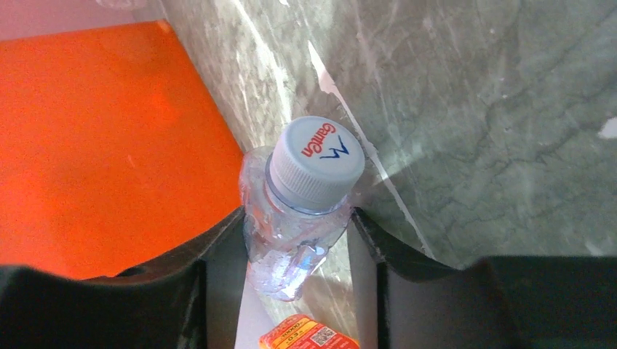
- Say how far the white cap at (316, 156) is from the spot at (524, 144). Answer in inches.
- 2.3 in
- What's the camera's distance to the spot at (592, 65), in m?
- 0.058 m
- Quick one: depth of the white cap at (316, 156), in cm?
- 10.7 cm
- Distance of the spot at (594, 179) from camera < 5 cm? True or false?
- false
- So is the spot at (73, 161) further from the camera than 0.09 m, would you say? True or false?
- true
